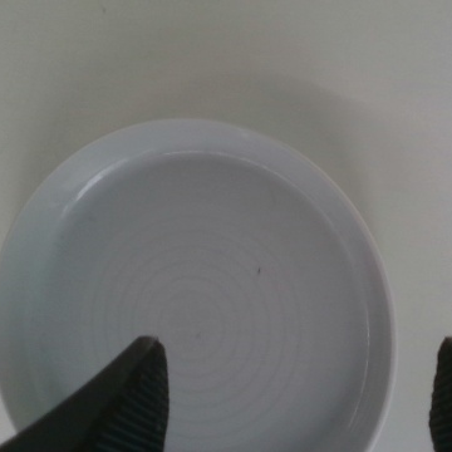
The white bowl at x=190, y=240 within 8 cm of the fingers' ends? no
